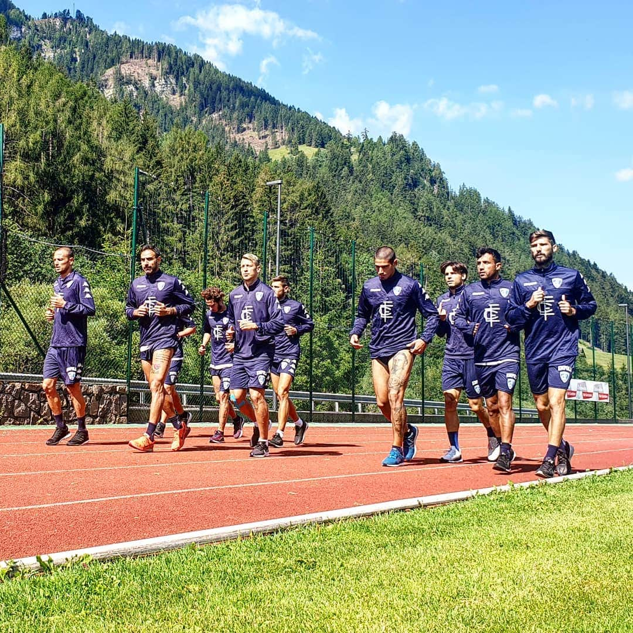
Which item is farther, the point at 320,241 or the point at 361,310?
the point at 320,241

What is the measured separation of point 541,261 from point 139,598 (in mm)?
5995

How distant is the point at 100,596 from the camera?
3.30 m

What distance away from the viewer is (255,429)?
34.6 feet

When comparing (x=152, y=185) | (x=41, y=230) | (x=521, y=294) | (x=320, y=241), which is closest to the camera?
(x=521, y=294)

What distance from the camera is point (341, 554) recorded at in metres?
4.02

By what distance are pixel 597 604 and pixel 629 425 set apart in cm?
3950

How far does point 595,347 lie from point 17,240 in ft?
118

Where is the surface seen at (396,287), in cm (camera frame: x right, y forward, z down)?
(92, 898, -33)

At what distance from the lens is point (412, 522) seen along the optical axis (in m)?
4.94

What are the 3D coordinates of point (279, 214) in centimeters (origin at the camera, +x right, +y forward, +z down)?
(-100, 2131, -278)

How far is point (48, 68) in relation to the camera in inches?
2783

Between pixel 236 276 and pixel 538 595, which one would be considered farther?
pixel 236 276

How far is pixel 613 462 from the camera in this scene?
11273mm

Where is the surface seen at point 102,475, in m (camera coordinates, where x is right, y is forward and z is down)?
(-2.00, 7.29, 1.49)

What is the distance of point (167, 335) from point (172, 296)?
49 cm

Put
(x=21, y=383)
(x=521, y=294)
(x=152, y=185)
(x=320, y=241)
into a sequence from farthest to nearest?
1. (x=320, y=241)
2. (x=152, y=185)
3. (x=21, y=383)
4. (x=521, y=294)

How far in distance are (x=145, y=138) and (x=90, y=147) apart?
22.8m

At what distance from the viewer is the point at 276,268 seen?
21.1m

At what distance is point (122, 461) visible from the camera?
858 centimetres

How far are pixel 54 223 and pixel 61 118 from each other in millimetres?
8555

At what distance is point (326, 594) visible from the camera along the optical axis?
3316 millimetres

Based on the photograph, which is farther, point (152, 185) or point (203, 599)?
point (152, 185)
